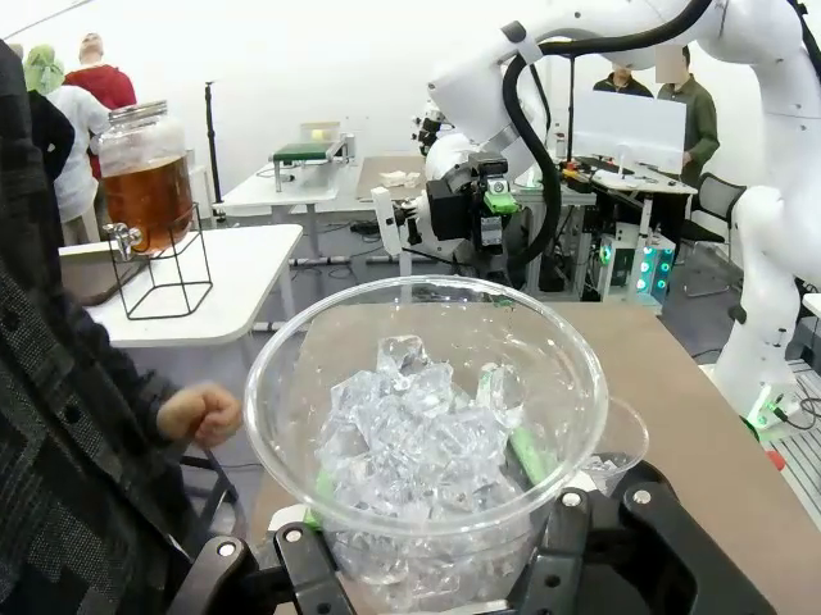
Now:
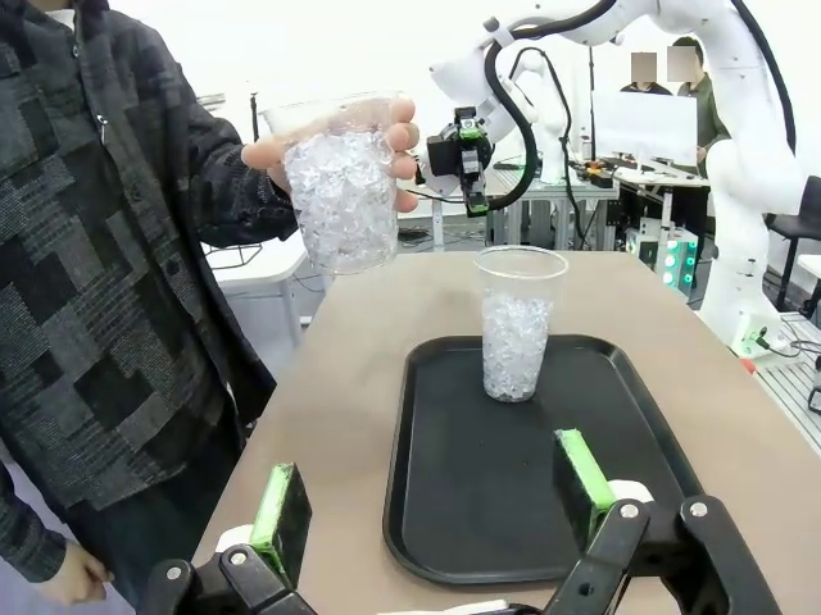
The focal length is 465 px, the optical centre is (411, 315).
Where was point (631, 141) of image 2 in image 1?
[613, 144]
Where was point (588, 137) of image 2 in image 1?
[563, 135]
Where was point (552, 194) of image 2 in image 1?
[527, 198]
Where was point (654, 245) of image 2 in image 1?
[630, 252]
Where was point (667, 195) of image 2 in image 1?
[647, 201]
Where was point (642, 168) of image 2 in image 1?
[622, 172]
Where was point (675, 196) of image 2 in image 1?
[655, 202]
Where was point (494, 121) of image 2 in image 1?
[510, 158]
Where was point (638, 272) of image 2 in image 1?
[657, 336]
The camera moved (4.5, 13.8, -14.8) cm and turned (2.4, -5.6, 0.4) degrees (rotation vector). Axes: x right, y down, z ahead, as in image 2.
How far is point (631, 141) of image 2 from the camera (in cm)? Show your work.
In image 1: (613, 144)
Lens distortion: too large to triangulate
Estimated depth: about 216.1 cm
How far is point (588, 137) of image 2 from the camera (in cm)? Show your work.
In image 1: (563, 135)
Lens distortion: too large to triangulate
Estimated depth: about 283.1 cm
